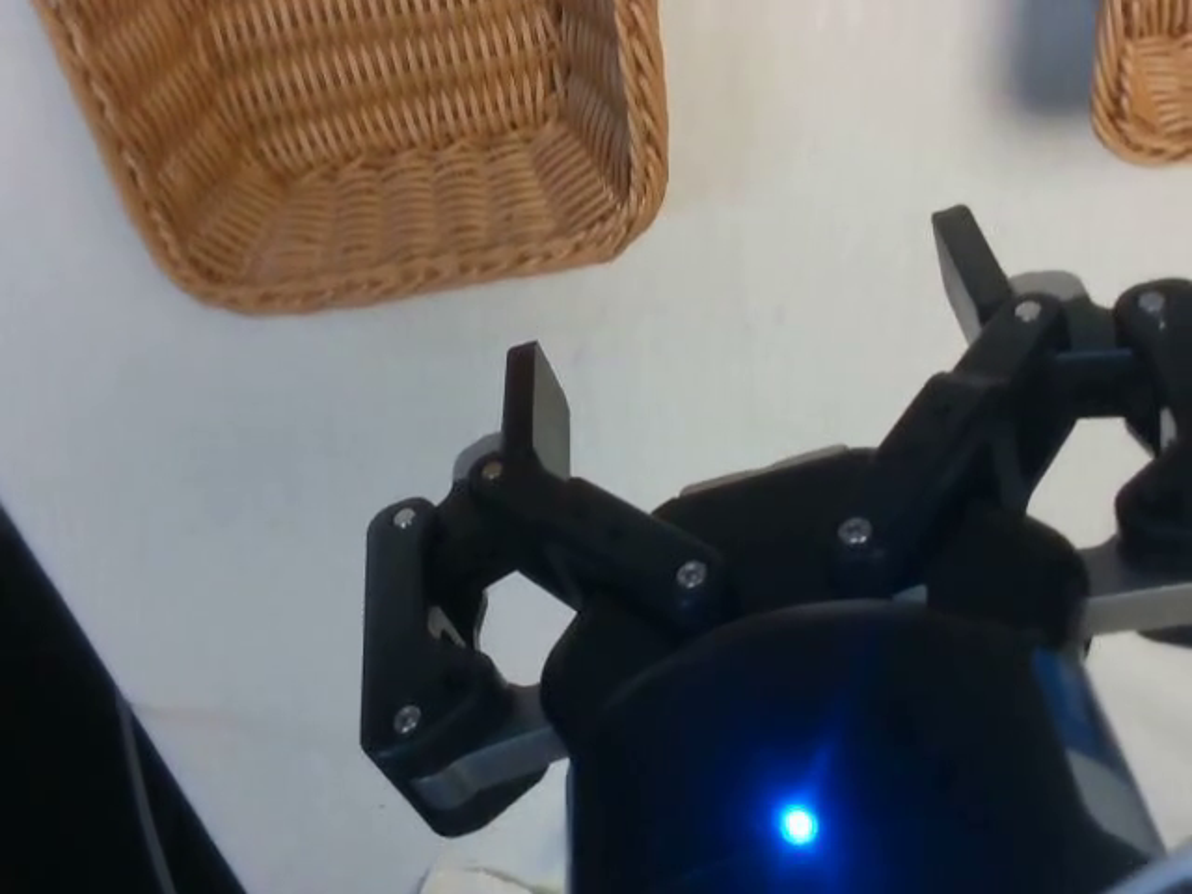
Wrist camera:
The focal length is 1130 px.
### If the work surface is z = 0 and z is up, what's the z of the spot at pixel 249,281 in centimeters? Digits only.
5.7

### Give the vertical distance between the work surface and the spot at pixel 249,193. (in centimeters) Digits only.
2.2

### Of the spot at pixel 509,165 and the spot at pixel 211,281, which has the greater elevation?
spot at pixel 211,281

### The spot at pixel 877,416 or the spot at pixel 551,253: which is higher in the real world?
spot at pixel 551,253

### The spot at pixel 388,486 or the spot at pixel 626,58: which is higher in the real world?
spot at pixel 626,58

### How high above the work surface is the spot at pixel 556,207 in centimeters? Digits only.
4.6

